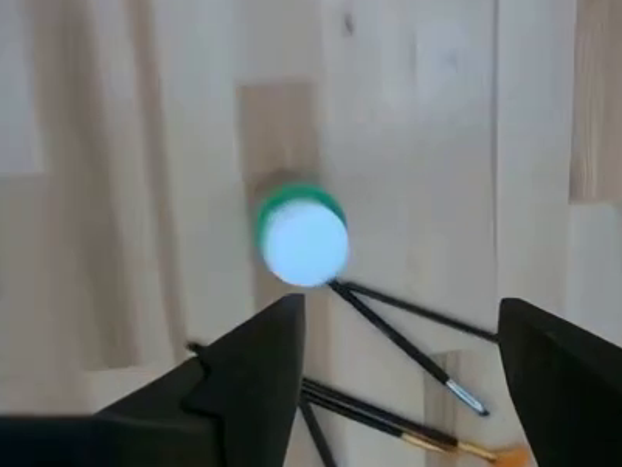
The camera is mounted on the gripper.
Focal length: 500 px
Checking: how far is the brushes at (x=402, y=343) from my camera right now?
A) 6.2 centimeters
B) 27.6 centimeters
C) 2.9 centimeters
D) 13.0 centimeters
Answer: B
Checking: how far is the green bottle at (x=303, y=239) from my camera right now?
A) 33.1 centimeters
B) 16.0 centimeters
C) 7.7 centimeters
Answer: B
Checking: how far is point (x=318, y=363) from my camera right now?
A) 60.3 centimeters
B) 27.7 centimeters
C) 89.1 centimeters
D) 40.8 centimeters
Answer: B
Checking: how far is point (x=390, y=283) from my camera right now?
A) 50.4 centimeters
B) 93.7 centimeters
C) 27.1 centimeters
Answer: C
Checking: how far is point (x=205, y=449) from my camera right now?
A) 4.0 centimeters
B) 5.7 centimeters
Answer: B
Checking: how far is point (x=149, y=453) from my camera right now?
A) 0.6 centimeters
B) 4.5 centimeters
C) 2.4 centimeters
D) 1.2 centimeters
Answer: B
